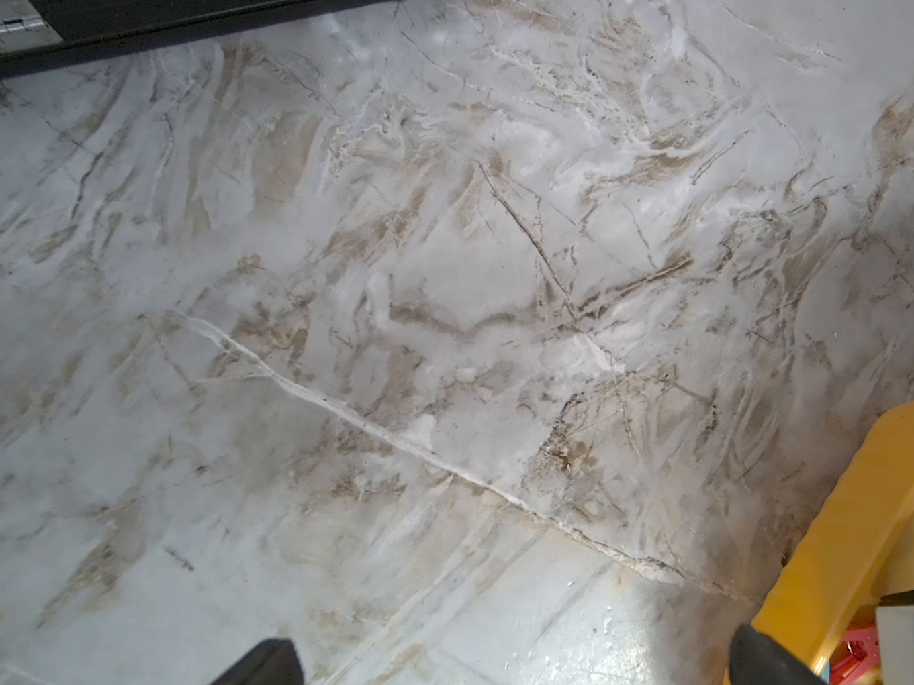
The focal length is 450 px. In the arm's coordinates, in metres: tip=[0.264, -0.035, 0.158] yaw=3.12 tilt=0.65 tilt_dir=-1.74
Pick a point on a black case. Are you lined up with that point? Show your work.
Black case: pixel (109, 19)
Where the gripper would land if lowered straight down: (486, 554)
Gap right in the picture ≈ -0.193 m
Gap up in the picture ≈ 0.250 m
Picture right, in the arm's axes = (cos(yaw), sin(yaw)) = (cos(3.12), sin(3.12)) = (-1.000, 0.022)
Picture up, in the arm's axes = (-sin(yaw), cos(yaw)) = (-0.022, -1.000)
Move = gap right × picture right + gap up × picture up = -0.193 × (-1.000, 0.022) + 0.250 × (-0.022, -1.000) = (0.188, -0.254) m
Target = tip + move = (0.264, -0.035) + (0.188, -0.254) = (0.452, -0.289) m
Length of the move = √(0.188² + (-0.254)²) = 0.316 m
Lined up (within 0.02 m)? 0.316 ≥ 0.02, so no
